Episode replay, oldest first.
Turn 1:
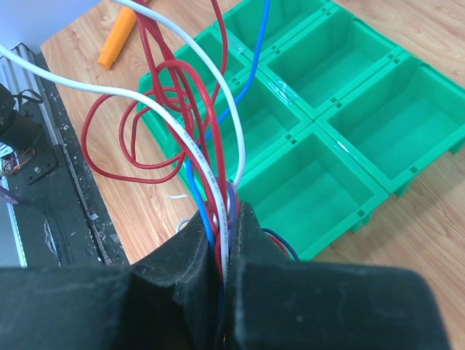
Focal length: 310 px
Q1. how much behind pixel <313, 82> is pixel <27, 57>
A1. 25.5 cm

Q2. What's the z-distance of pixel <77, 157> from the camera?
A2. 57.6 cm

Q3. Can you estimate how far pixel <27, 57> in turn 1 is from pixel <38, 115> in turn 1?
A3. 20.8 cm

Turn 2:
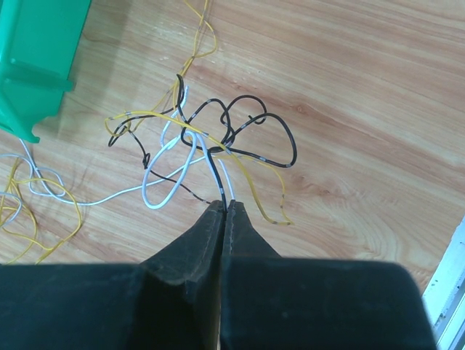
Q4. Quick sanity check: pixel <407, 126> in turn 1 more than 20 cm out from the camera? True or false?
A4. True

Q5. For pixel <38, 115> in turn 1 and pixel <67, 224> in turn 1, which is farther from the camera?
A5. Pixel <38, 115> in turn 1

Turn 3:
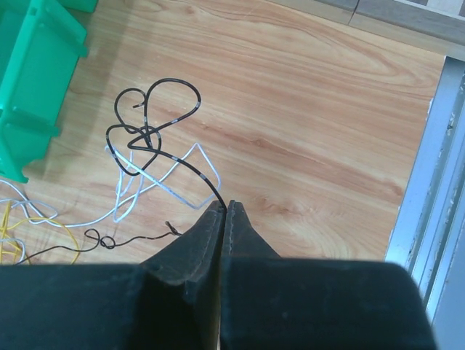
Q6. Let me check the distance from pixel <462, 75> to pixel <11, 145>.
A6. 43.4 cm

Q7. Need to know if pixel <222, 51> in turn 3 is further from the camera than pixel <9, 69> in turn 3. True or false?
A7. True

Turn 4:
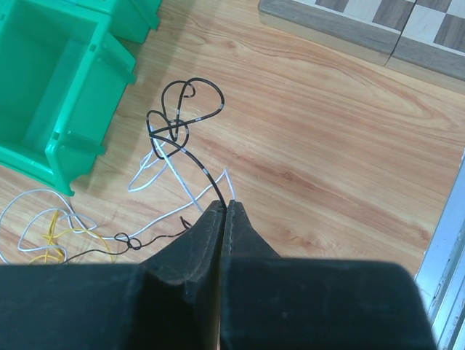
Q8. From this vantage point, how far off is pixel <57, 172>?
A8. 30.4 cm

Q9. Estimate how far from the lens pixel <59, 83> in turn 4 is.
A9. 38.1 cm

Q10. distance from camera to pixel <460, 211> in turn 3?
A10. 31.5 cm

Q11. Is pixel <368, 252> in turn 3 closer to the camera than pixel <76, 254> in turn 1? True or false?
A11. True

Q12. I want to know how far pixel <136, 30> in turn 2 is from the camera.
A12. 27.7 cm

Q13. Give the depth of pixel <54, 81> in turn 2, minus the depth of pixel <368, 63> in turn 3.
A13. -4.0 cm

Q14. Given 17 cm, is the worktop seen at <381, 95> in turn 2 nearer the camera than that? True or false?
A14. False

